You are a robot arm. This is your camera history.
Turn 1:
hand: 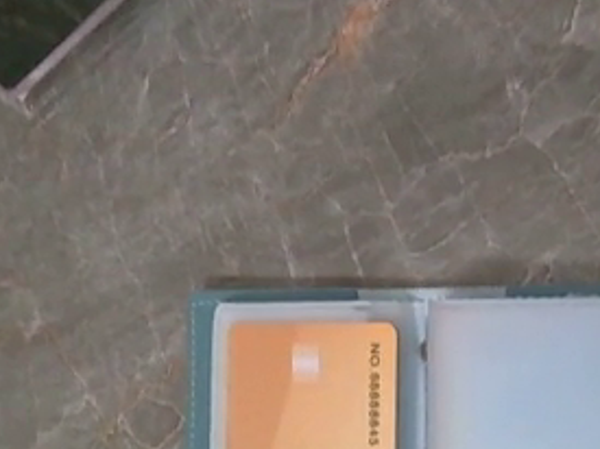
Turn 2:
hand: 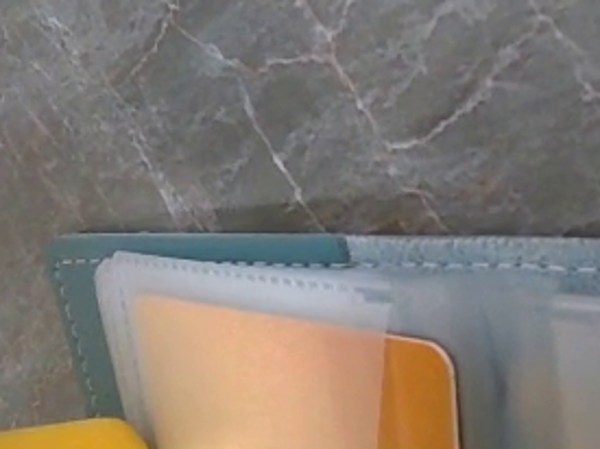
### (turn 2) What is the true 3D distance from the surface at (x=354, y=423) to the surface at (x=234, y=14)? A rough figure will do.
0.05 m

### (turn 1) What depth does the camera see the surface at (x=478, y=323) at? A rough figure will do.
0.19 m

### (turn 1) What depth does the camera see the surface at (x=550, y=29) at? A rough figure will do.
0.20 m

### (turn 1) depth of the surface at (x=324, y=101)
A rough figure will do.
0.24 m

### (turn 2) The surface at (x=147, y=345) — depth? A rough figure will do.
0.12 m

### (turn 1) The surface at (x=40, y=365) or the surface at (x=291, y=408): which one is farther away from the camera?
the surface at (x=40, y=365)

